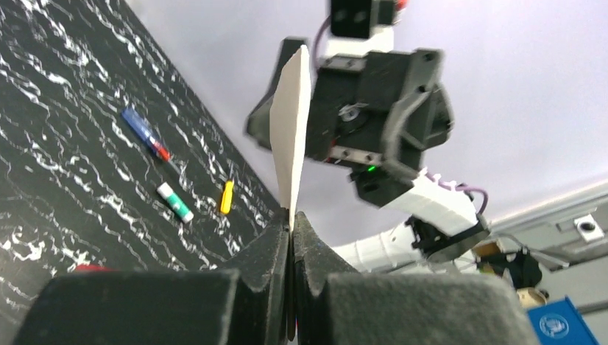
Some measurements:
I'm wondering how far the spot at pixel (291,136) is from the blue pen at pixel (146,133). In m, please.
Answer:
approximately 0.563 m
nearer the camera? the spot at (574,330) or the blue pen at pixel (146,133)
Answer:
the blue pen at pixel (146,133)
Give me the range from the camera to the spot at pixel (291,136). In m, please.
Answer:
approximately 0.128 m
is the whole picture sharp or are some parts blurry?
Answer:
some parts are blurry, especially the dark robot hardware at the upper right.
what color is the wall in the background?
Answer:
the wall is a pale white with a slight lavender tint.
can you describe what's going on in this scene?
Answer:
a dark gripper at the bottom is pointed over a black marbled surface with white veins, with a thin pale piece sticking up between its jaws. a few small colorful stick-shaped items lie on the surface to the left. another robot arm in black and white reaches in from the right in front of a plain wall.
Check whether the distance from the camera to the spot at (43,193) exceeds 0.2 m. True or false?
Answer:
true
